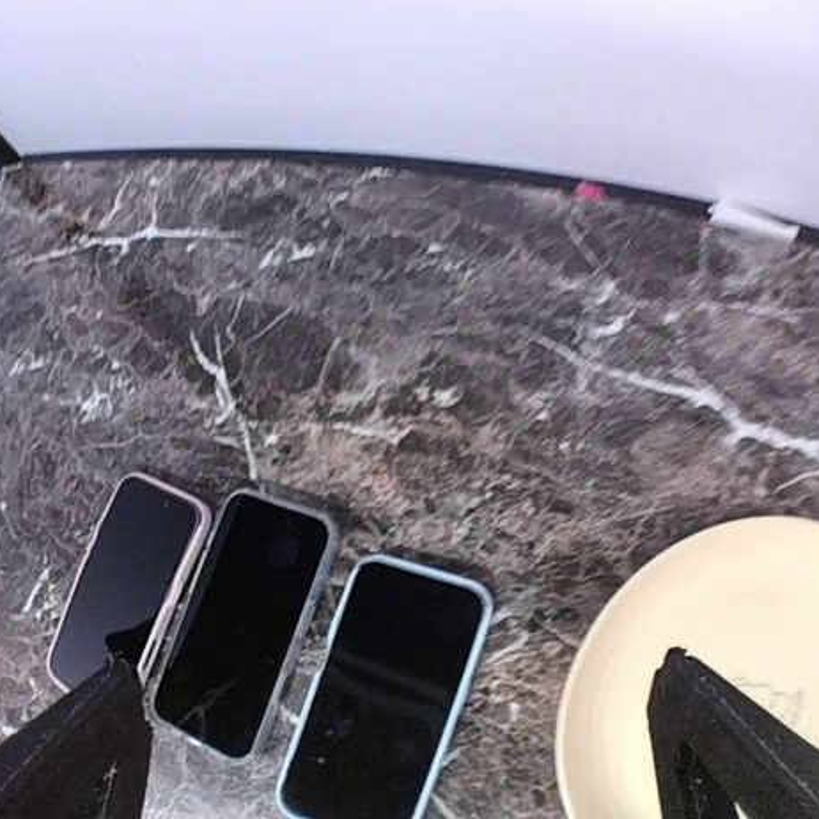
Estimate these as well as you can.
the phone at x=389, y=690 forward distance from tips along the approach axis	4.9 inches
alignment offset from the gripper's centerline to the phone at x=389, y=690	0.2 inches to the left, 6.5 inches down
